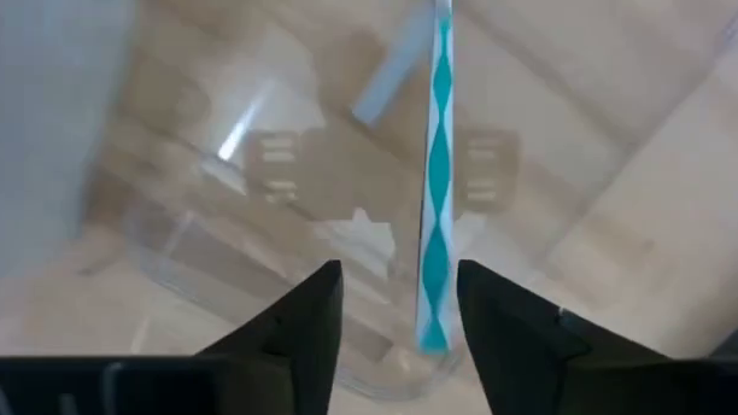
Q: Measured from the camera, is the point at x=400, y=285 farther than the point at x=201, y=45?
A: yes
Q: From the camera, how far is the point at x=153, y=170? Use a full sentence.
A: The camera is separated from the point at x=153, y=170 by 14.3 centimetres.
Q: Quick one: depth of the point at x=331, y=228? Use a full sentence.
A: The camera is separated from the point at x=331, y=228 by 14.9 centimetres.
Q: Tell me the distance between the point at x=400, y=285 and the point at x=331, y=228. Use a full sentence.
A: The distance separating the point at x=400, y=285 and the point at x=331, y=228 is roughly 3.6 centimetres.
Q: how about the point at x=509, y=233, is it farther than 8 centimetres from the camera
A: yes
